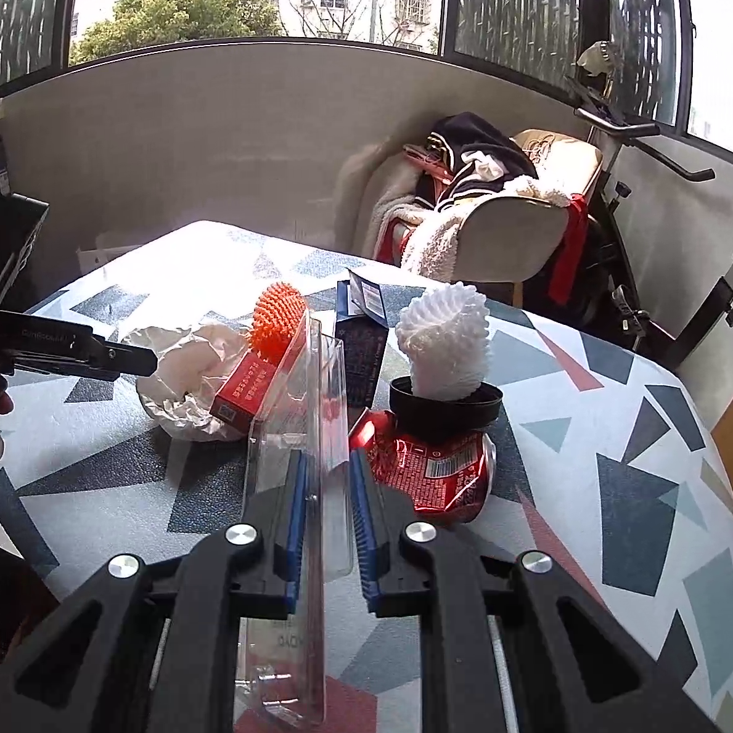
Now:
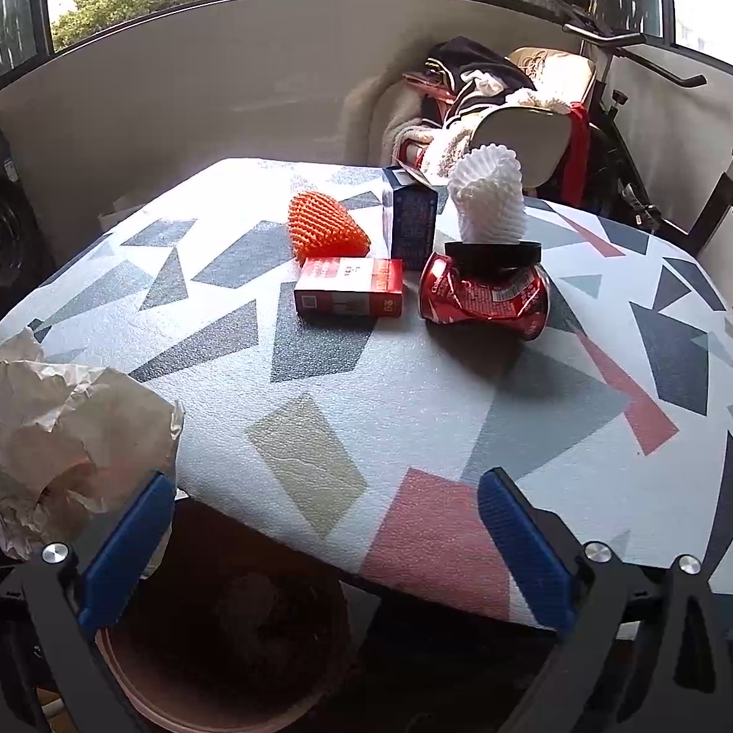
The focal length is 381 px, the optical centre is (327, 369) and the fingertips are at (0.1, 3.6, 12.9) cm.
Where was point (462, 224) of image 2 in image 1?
[411, 368]
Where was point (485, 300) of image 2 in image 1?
[416, 475]
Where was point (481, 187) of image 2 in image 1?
[435, 339]
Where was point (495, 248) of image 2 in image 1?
[442, 406]
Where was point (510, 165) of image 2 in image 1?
[474, 314]
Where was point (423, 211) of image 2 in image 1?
[368, 347]
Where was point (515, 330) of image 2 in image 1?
[443, 518]
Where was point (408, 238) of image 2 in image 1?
[349, 374]
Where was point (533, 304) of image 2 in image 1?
[467, 495]
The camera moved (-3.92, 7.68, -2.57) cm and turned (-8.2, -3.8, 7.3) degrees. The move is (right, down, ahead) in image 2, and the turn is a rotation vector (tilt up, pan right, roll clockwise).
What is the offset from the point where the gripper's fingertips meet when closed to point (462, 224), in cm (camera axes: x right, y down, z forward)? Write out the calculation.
In image 1: (411, 368)
Lens distortion: too large to triangulate
Depth ≈ 28.6 cm
Right of the camera ≈ 11.2 cm
Down from the camera ≈ -12.0 cm
From the fingertips = (right, down, depth) − fingertips = (11.2, -12.0, 28.6) − (0.1, 3.6, 12.9) = (11.1, -15.6, 15.7) cm
Would closing now pinch that exact spot? no
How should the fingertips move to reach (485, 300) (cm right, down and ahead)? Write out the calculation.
In image 1: (416, 475)
Lens distortion: too large to triangulate
Depth ≈ 26.3 cm
Right of the camera ≈ 11.8 cm
Down from the camera ≈ -5.1 cm
From the fingertips = (right, down, depth) − fingertips = (11.8, -5.1, 26.3) − (0.1, 3.6, 12.9) = (11.7, -8.7, 13.4) cm
Would closing now pinch that exact spot? no
